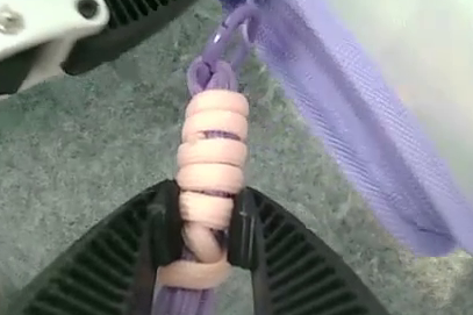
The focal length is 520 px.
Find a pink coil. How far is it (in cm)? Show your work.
Pixel: (212, 155)
Endpoints: (191, 288), (223, 90)
Apparent size = sqrt((223 - 191)^2 + (288 - 90)^2) = 201 px
Real size: about 4.7 cm
Distance from the camera = focal length * real size / apparent size = 520 * 4.7 / 201 = 12.2 cm
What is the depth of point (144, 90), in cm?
26.6
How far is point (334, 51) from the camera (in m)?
0.143
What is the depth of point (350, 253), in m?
0.276
